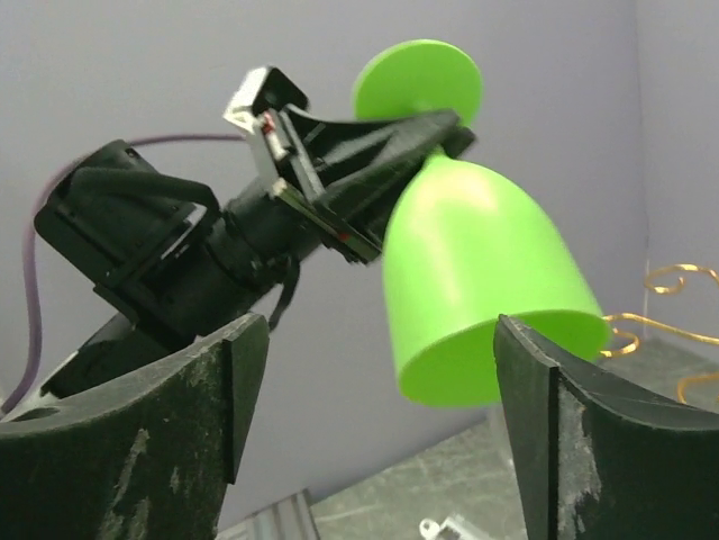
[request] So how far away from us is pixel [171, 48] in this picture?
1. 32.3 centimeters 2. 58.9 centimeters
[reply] 2
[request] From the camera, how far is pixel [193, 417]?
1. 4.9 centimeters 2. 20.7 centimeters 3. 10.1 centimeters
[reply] 3
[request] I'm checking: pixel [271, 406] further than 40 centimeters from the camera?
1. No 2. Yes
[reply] 2
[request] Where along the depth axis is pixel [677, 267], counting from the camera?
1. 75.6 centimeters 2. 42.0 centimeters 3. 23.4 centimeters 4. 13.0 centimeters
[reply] 1
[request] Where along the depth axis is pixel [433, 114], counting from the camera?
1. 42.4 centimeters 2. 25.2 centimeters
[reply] 2
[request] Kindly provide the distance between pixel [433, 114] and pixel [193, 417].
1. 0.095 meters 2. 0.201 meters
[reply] 2
